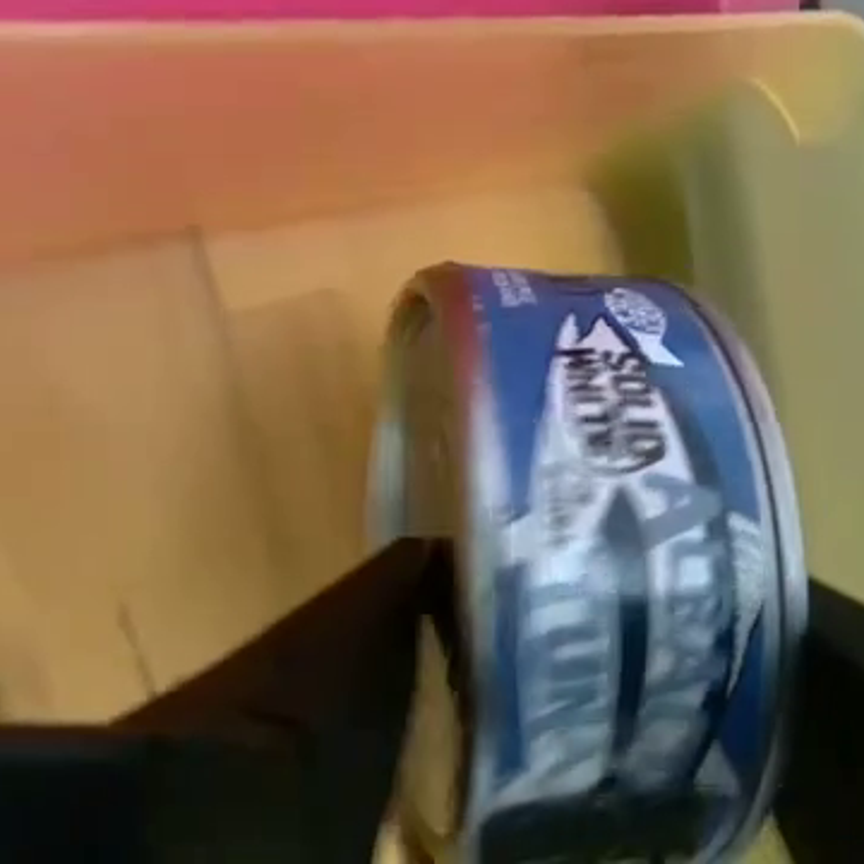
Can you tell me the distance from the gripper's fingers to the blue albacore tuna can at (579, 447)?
3.9 centimeters
